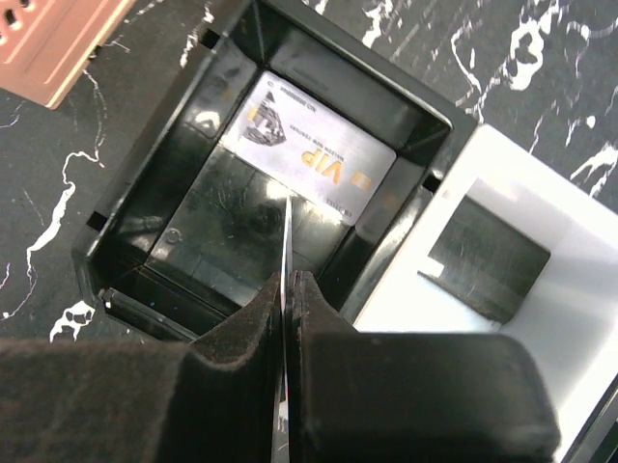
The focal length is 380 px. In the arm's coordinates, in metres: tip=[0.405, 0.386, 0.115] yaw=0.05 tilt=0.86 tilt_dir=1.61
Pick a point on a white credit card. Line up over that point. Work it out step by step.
White credit card: at (284, 132)
Going straight down, the gripper lands at: (290, 258)
Offset right in the image ~ -0.004 m
Offset up in the image ~ 0.077 m
Image right, in the arm's axes = (cos(yaw), sin(yaw)) = (cos(0.05), sin(0.05)) = (0.999, 0.050)
Image up, in the arm's axes = (-sin(yaw), cos(yaw)) = (-0.050, 0.999)
Move = offset right * image right + offset up * image up = -0.004 * (0.999, 0.050) + 0.077 * (-0.050, 0.999) = (-0.008, 0.077) m
Target = tip + move = (0.405, 0.386) + (-0.008, 0.077) = (0.397, 0.463) m
Length of the move = sqrt((-0.008)**2 + 0.077**2) = 0.077 m
Lined up before the move (within 0.02 m)? 0.077 >= 0.02, so no
